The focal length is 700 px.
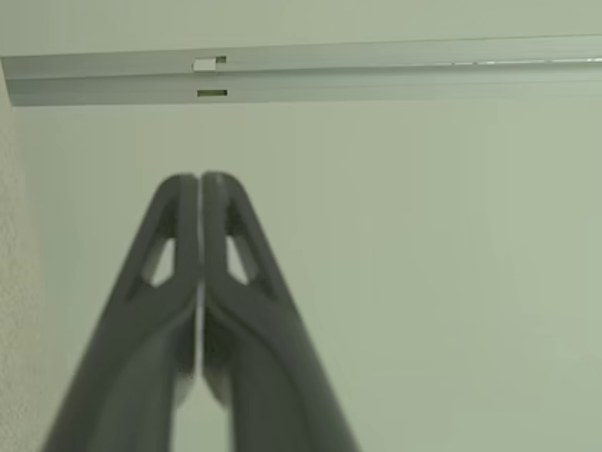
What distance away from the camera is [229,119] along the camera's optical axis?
81.5 centimetres

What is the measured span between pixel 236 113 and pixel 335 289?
1.015ft

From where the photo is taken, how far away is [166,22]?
725 mm

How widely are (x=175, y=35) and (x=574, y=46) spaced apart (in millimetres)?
435

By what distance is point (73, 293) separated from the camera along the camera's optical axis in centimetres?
95.8

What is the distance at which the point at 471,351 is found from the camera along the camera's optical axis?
1092mm

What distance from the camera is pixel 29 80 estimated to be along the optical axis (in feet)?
2.47

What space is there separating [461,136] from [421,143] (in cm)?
4.7

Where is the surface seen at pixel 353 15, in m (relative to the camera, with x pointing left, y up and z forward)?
(-0.057, 0.228, 0.748)

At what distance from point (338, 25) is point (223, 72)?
0.14 meters

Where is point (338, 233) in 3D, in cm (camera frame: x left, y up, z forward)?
(-4.6, -0.7, 93.7)

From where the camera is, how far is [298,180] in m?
0.88

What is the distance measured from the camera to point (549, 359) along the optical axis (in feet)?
3.66

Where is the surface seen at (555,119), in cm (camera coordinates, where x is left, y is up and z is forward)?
(-29.2, 12.8, 86.2)

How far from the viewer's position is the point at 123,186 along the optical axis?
2.819 ft

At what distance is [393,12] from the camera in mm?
752

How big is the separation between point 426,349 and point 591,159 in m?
0.36

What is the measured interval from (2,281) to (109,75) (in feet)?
1.38
